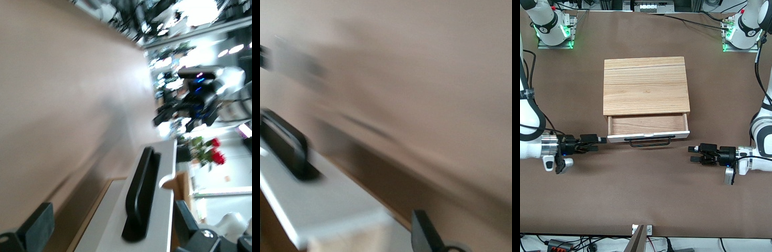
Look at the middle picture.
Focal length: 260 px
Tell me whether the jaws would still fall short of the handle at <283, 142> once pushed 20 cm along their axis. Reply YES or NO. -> NO
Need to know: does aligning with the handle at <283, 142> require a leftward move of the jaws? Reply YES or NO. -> YES
